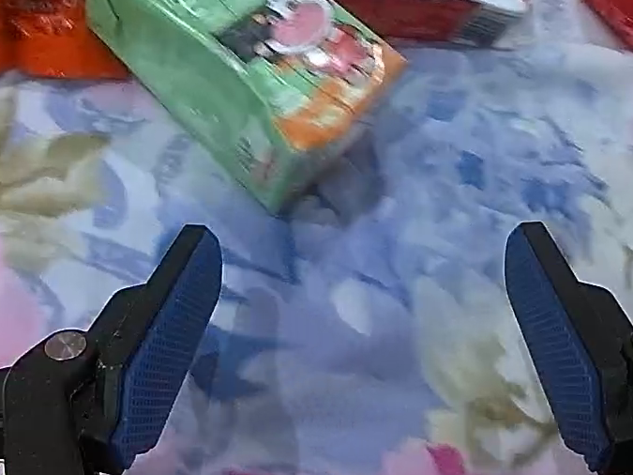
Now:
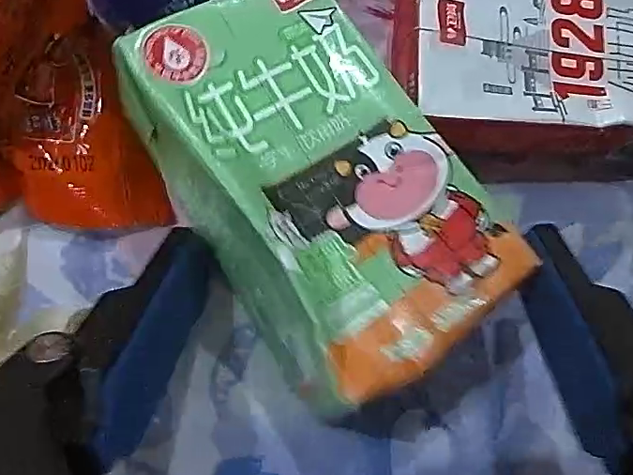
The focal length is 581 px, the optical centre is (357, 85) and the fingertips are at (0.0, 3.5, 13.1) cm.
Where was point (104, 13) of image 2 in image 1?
out of view
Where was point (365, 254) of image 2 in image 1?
[285, 68]
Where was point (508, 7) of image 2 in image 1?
out of view
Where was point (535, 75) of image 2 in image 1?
out of view
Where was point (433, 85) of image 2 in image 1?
out of view
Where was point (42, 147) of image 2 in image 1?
[39, 20]
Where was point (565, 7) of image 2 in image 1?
out of view
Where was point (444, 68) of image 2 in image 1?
out of view
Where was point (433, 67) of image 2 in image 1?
out of view
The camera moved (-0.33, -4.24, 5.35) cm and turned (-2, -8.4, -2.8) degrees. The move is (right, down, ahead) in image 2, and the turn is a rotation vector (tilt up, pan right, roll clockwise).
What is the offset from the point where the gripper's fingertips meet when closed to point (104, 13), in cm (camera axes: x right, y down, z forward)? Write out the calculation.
Same point in image 1: out of view, so can't triangulate
Estimated depth: about 12.4 cm
Right of the camera: about -5.8 cm
Down from the camera: about -1.7 cm
Offset = (right, down, depth) - fingertips = (-5.8, -1.7, 12.4) - (0.0, 3.5, 13.1) = (-5.8, -5.2, -0.7) cm
If I closed now, would that point be between the fingertips? no
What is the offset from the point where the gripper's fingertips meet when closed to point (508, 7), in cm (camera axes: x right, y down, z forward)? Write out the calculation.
Same point in image 1: out of view, so can't triangulate
Estimated depth: about 13.3 cm
Right of the camera = (x - centre x) * depth / focal length = (508 - 357) * 13.3 / 581 = 3.5 cm
Down from the camera = (y - centre y) * depth / focal length = (7 - 85) * 13.3 / 581 = -1.8 cm
Offset = (right, down, depth) - fingertips = (3.5, -1.8, 13.3) - (0.0, 3.5, 13.1) = (3.5, -5.3, 0.2) cm
If I closed now, would that point be between the fingertips? no
